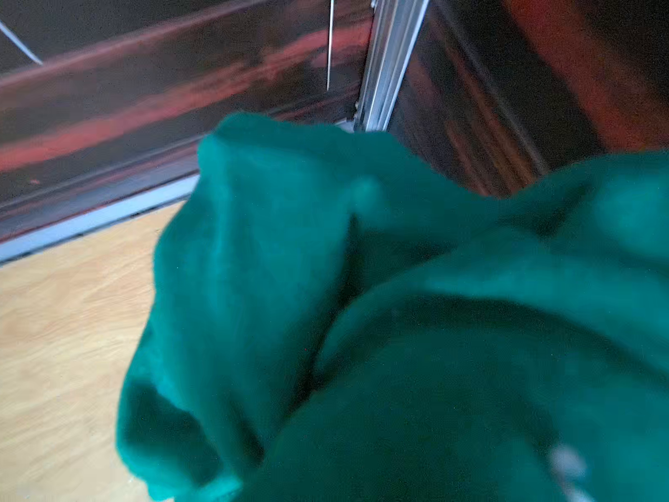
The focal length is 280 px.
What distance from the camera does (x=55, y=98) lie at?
0.18m

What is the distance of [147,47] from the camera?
0.18m

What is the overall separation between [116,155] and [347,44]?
24.3 cm

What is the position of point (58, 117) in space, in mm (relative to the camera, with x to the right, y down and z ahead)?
(-210, -95, 196)

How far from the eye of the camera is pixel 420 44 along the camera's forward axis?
23.0cm

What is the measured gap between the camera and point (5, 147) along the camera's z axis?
0.20m

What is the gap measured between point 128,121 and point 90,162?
65mm

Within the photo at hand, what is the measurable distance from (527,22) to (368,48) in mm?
148

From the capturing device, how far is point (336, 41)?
254 mm

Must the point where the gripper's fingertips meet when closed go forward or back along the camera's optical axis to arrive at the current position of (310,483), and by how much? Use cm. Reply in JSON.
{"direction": "back", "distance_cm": 4.7}

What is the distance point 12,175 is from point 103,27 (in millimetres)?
165

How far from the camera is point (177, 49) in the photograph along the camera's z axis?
0.640 ft

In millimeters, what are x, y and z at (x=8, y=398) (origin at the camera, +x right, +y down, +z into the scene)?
(-316, 134, 250)

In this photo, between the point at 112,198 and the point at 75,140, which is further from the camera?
the point at 112,198

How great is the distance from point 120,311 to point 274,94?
0.26 m

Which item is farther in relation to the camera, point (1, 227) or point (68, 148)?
point (1, 227)

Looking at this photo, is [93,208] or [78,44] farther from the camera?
[93,208]

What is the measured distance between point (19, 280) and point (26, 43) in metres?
0.25

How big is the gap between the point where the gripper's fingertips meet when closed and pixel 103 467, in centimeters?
28.8

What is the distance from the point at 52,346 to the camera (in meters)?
0.27

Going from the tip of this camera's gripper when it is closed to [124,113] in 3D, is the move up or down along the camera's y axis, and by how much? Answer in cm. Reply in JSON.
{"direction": "up", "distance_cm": 15.7}

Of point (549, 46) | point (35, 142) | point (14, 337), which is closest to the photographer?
point (549, 46)

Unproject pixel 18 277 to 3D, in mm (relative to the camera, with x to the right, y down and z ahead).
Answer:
(-343, 27, 278)

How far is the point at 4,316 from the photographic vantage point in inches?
10.52

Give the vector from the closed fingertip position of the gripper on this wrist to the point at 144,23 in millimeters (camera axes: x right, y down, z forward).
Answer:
(-115, -187, 76)

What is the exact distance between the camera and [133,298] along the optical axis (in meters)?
0.28

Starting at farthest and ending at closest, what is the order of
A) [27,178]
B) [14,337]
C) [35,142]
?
1. [14,337]
2. [27,178]
3. [35,142]
